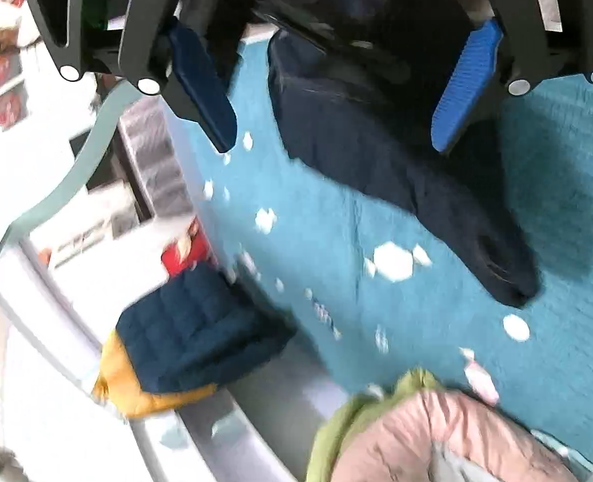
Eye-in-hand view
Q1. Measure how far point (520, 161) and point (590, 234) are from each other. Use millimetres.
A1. 101 mm

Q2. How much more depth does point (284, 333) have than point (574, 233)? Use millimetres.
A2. 868 mm

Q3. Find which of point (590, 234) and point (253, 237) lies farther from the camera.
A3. point (253, 237)

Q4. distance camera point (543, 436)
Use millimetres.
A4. 309 mm

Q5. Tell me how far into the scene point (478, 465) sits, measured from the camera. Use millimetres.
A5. 348 mm

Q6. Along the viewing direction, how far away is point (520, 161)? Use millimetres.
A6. 224 mm

